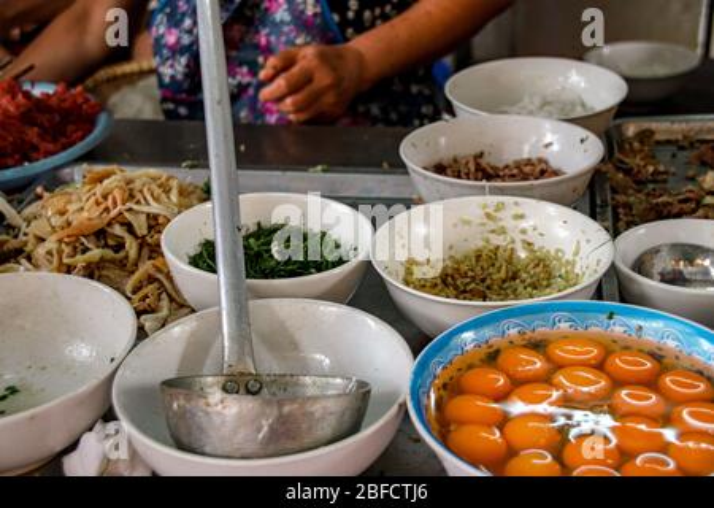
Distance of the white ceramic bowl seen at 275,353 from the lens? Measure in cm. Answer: The white ceramic bowl seen at 275,353 sits 86.3 cm from the camera.
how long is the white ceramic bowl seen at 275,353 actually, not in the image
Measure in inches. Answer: The object referred to as the white ceramic bowl seen at 275,353 is roughly 7.5 in long.
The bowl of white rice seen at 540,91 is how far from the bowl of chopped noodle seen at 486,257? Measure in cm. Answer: The estimated distance from the bowl of white rice seen at 540,91 to the bowl of chopped noodle seen at 486,257 is 35.6 cm.
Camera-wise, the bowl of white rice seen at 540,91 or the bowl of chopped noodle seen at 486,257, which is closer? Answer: Between the bowl of white rice seen at 540,91 and the bowl of chopped noodle seen at 486,257, the lens is nearest to the bowl of chopped noodle.
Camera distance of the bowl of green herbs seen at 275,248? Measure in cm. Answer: Seen from the camera, the bowl of green herbs seen at 275,248 lies at a depth of 93.4 cm.
